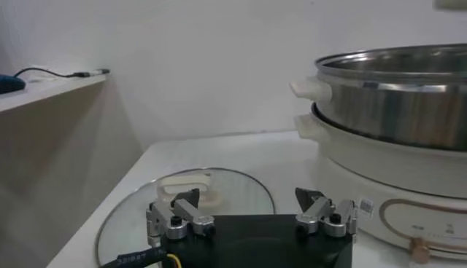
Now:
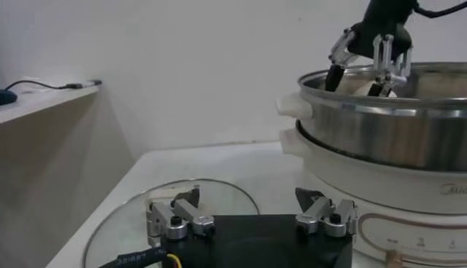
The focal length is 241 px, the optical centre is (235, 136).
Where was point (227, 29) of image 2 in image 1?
[237, 15]
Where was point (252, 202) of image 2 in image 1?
[266, 191]
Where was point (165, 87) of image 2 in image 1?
[173, 76]
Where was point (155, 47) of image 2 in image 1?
[163, 34]
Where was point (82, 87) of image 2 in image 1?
[89, 75]
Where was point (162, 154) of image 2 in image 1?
[170, 144]
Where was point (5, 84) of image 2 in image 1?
[13, 71]
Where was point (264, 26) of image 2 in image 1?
[275, 11]
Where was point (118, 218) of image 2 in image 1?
[129, 206]
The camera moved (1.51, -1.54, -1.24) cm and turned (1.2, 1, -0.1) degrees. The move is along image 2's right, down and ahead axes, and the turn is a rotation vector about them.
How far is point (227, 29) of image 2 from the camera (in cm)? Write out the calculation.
Match in image 1: (237, 15)
Lens distortion: small
Corrected for the turn = (237, 15) rotated by (-1.2, -1, 0.1) degrees = (233, 21)
Disparity in y = 21 - 29 = -8 px, too small to triangulate
Depth ≈ 58.9 cm
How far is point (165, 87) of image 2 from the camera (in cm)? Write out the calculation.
Match in image 1: (173, 76)
Lens distortion: small
Corrected for the turn = (173, 76) rotated by (-1.2, -1, 0.1) degrees = (169, 81)
Disparity in y = 81 - 87 = -6 px, too small to triangulate
Depth ≈ 64.8 cm
